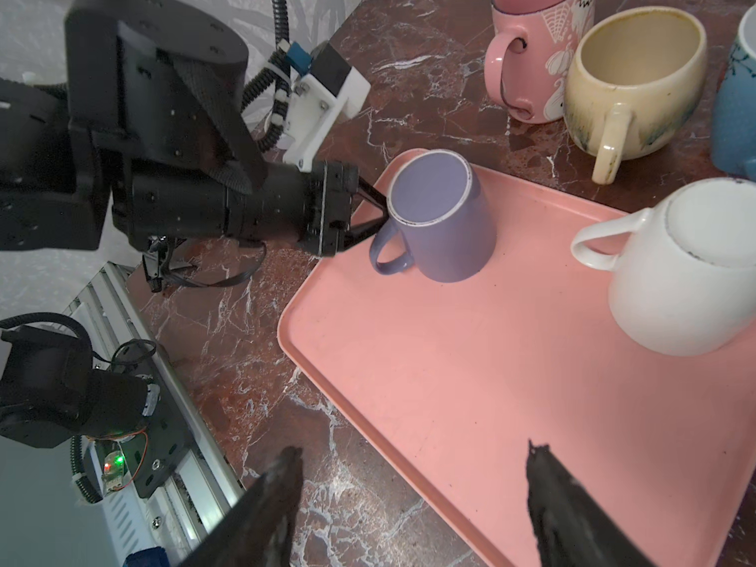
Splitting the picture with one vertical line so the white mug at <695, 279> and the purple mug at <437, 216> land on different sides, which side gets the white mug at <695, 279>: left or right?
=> right
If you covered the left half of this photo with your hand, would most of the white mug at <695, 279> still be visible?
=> yes
